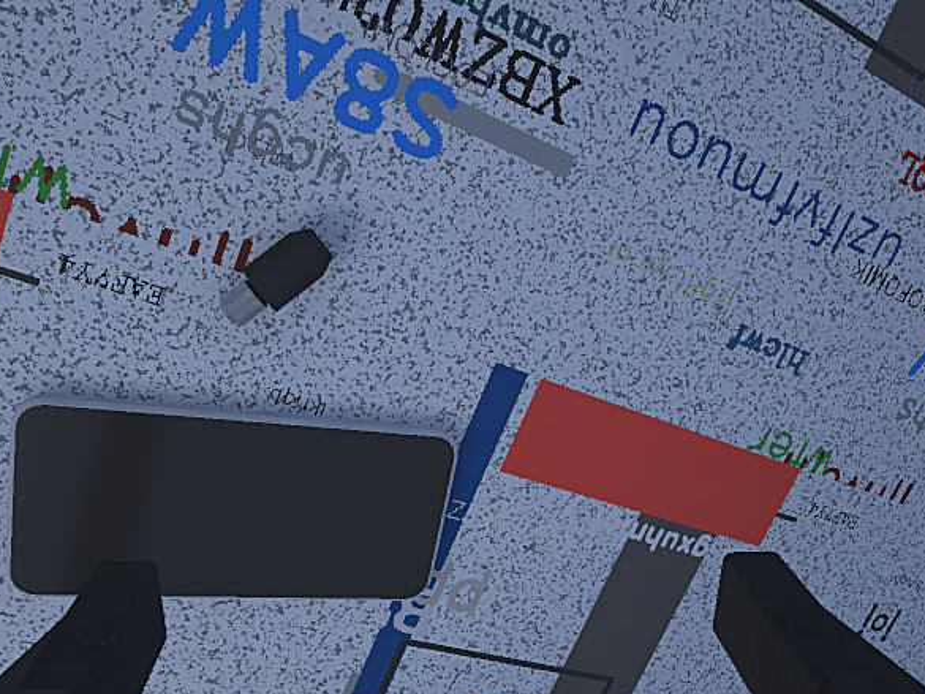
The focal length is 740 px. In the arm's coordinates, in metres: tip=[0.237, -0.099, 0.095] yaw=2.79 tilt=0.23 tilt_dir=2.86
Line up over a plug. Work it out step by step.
Plug: pixel (277, 275)
Where the gripper would land: (310, 313)
Offset right in the picture: about -0.012 m
Offset up in the picture: about 0.018 m
Picture right, in the arm's axes = (cos(yaw), sin(yaw)) = (cos(2.79), sin(2.79)) = (-0.939, 0.344)
Picture up, in the arm's axes = (-sin(yaw), cos(yaw)) = (-0.344, -0.939)
Move = offset right * picture right + offset up * picture up = -0.012 * (-0.939, 0.344) + 0.018 * (-0.344, -0.939) = (0.005, -0.021) m
New position = tip + move = (0.237, -0.099) + (0.005, -0.021) = (0.242, -0.120) m
Length of the move = sqrt(0.005^2 + (-0.021)^2) = 0.022 m
Already lined up (within 0.02 m)? 0.022 >= 0.02, so no
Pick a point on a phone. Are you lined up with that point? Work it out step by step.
Phone: pixel (223, 500)
Where the gripper would land: (310, 313)
Offset right in the picture: about -0.036 m
Offset up in the picture: about -0.068 m
Picture right, in the arm's axes = (cos(yaw), sin(yaw)) = (cos(2.79), sin(2.79)) = (-0.939, 0.344)
Picture up, in the arm's axes = (-sin(yaw), cos(yaw)) = (-0.344, -0.939)
Move = offset right * picture right + offset up * picture up = -0.036 * (-0.939, 0.344) + (-0.068) * (-0.344, -0.939) = (0.057, 0.051) m
New position = tip + move = (0.237, -0.099) + (0.057, 0.051) = (0.294, -0.048) m
Length of the move = sqrt(0.057^2 + 0.051^2) = 0.076 m
Lined up (within 0.02 m)? 0.076 >= 0.02, so no
